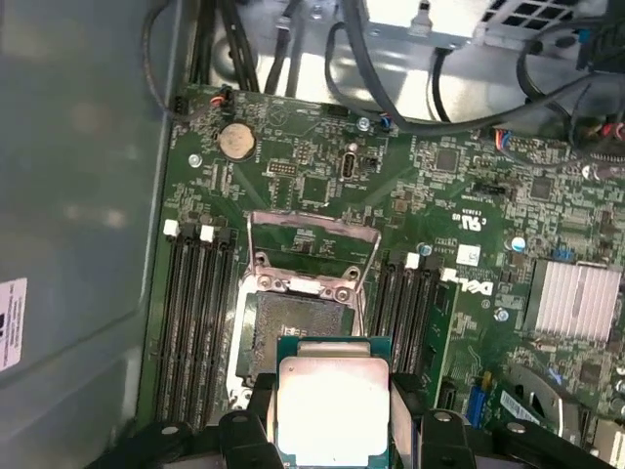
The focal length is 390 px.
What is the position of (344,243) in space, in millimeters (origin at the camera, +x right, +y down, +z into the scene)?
(20, 2, 233)

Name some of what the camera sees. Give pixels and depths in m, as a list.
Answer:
- thin metal load plate (314, 224): 0.226 m
- cpu (332, 411): 0.148 m
- black square socket (294, 327): 0.233 m

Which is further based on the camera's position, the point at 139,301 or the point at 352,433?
the point at 139,301

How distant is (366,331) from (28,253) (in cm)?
17.4

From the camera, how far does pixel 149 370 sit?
239mm

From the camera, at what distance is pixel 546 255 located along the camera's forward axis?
23.3 cm

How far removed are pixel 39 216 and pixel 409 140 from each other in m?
0.19

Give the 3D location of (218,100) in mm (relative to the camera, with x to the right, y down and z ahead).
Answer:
(-50, -76, 209)

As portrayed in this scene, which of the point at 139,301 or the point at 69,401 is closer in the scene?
the point at 69,401

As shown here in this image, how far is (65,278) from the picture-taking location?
0.15m

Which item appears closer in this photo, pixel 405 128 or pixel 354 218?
pixel 405 128

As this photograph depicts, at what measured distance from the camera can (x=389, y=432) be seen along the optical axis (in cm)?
15.2

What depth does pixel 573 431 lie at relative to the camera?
0.551ft

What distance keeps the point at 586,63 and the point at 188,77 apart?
0.700ft

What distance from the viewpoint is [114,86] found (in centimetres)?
16.7

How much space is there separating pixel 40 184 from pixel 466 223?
0.694ft

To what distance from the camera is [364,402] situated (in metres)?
0.15

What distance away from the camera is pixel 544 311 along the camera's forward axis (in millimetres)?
225
